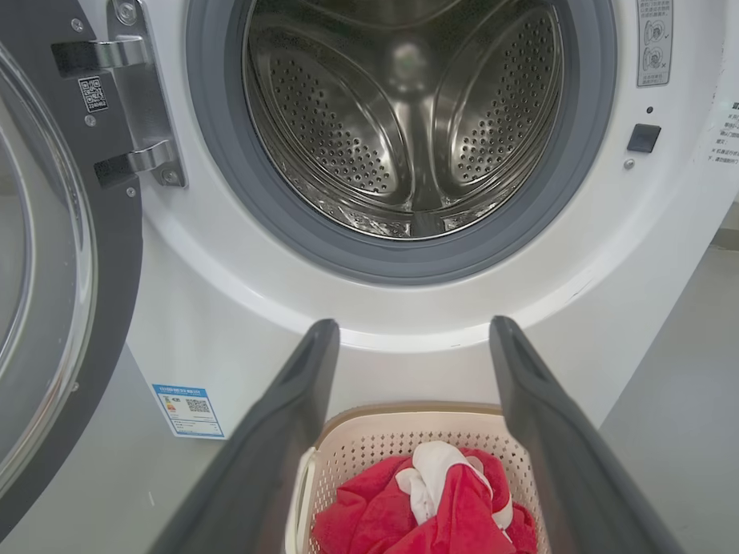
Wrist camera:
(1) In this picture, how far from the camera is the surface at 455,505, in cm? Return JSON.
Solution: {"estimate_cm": 37.7}
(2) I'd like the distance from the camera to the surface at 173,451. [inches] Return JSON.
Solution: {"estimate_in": 22.4}
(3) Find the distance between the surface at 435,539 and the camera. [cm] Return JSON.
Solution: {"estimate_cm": 37.6}
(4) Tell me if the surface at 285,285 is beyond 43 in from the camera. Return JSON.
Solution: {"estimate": false}
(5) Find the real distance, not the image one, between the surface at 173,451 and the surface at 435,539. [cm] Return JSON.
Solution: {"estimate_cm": 39.5}
